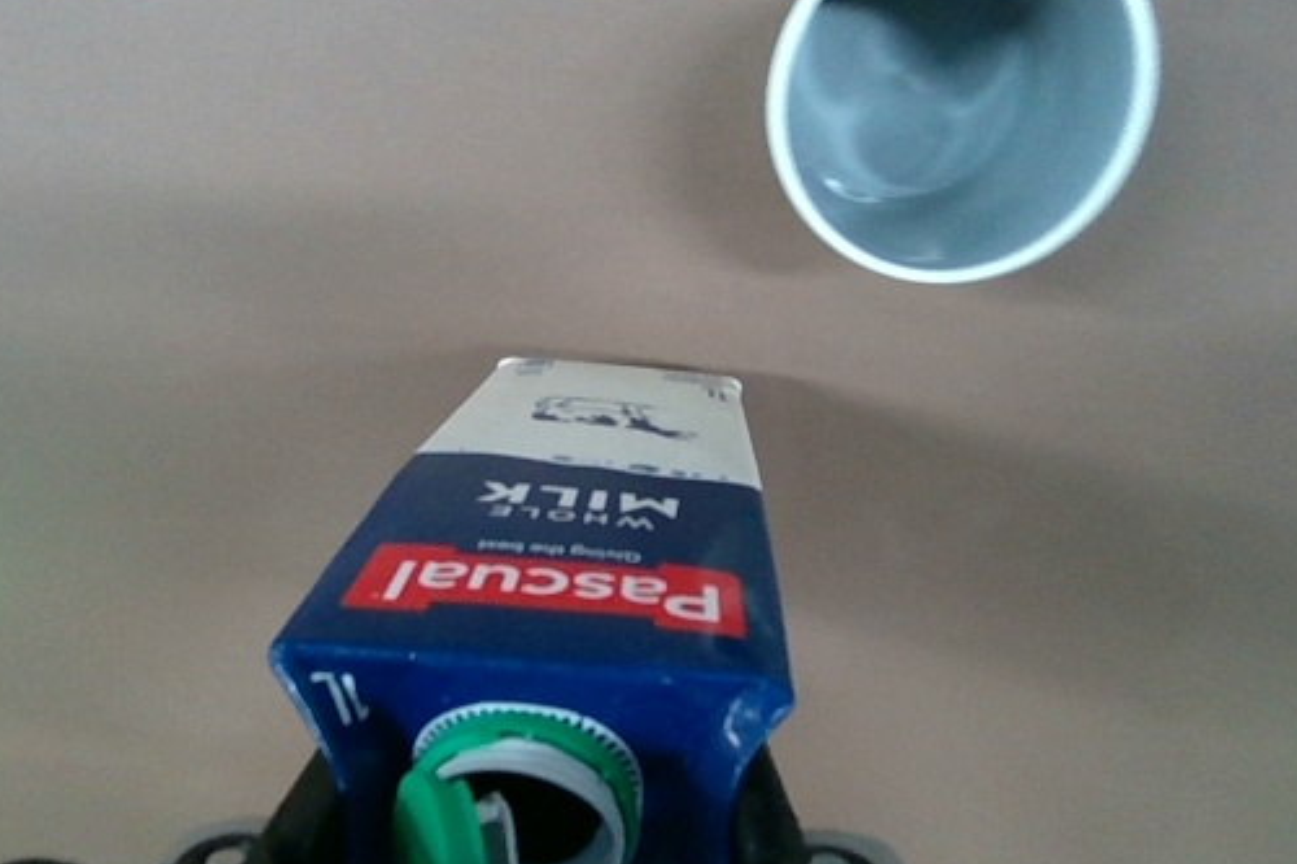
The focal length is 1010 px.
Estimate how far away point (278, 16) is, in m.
0.33
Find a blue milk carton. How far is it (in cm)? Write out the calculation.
Pixel: (533, 665)
Edge pixels: (301, 708), (788, 684)
Span in the image = sqrt((788 - 301)^2 + (708 - 684)^2) = 488 px
Physical span ≈ 6.1 cm
Depth = focal length * physical span / span in the image = 1010 * 6.1 / 488 = 12.6 cm
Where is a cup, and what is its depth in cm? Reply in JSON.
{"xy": [963, 60], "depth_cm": 30.1}
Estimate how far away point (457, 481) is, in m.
0.18
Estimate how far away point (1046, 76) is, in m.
0.28
